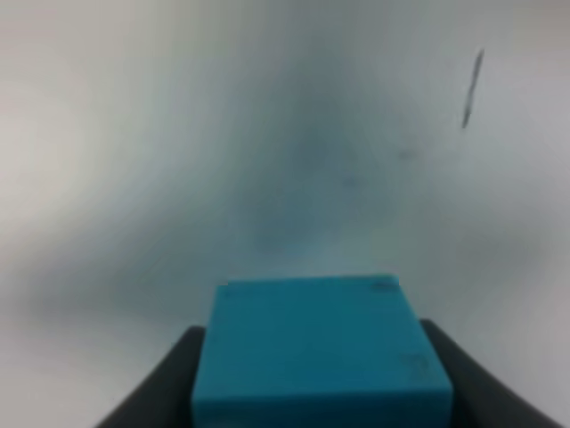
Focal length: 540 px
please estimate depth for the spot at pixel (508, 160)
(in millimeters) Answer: I'd say 163 millimeters.
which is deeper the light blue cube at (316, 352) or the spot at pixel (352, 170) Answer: Farther: the spot at pixel (352, 170)
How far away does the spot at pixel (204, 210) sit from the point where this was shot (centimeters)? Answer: About 14.7 centimeters.
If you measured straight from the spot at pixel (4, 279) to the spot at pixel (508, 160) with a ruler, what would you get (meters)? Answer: 0.144 meters or so.
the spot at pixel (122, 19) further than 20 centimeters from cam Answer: No
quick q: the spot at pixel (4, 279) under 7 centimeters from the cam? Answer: No
